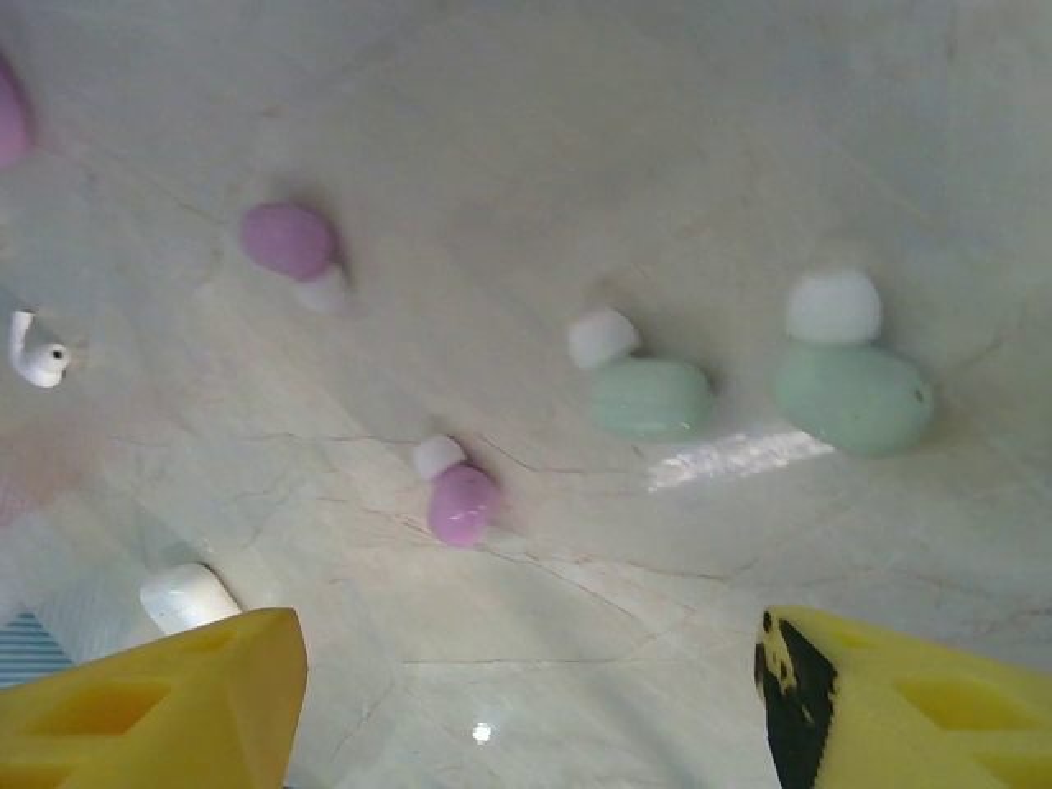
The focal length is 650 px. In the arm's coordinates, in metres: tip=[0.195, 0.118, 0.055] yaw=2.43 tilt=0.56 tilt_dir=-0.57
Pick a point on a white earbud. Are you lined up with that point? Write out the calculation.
White earbud: pixel (36, 357)
Going straight down, the gripper lands at: (656, 467)
Error right in the image ≈ -0.255 m
Error up in the image ≈ -0.036 m (measured in the arm's xy plane; from this camera angle, the point appears above the landing spot)
Image right, in the arm's axes = (cos(yaw), sin(yaw)) = (cos(2.43), sin(2.43)) = (-0.757, 0.653)
Image up, in the arm's axes = (-sin(yaw), cos(yaw)) = (-0.653, -0.757)
Move = error right × image right + error up × image up = -0.255 × (-0.757, 0.653) + (-0.036) × (-0.653, -0.757) = (0.217, -0.139) m
New position = tip + move = (0.195, 0.118) + (0.217, -0.139) = (0.412, -0.021) m
Distance to move = √(0.217² + (-0.139)²) = 0.258 m
Lined up (within 0.02 m)? 0.258 ≥ 0.02, so no
